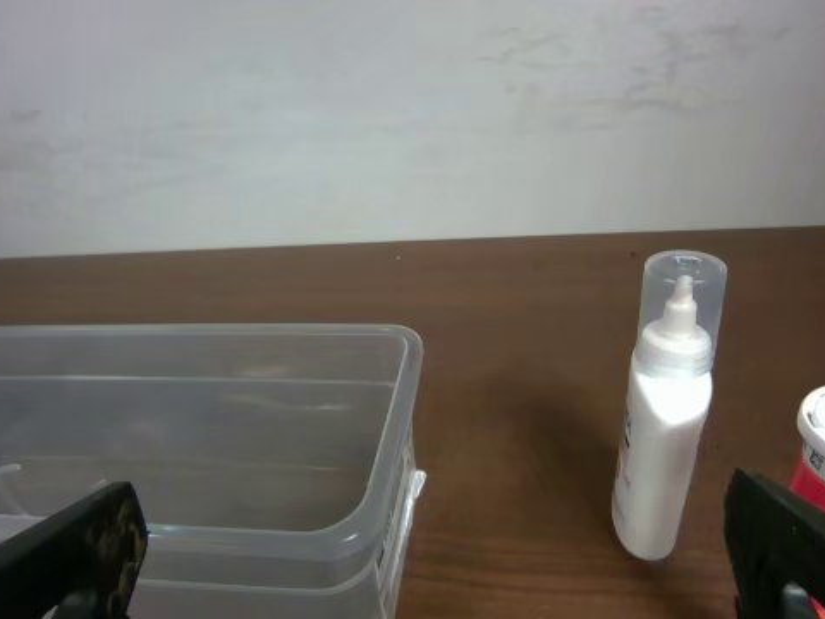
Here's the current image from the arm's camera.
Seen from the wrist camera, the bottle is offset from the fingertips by 102 mm to the right.
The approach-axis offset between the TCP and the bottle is 115 mm.
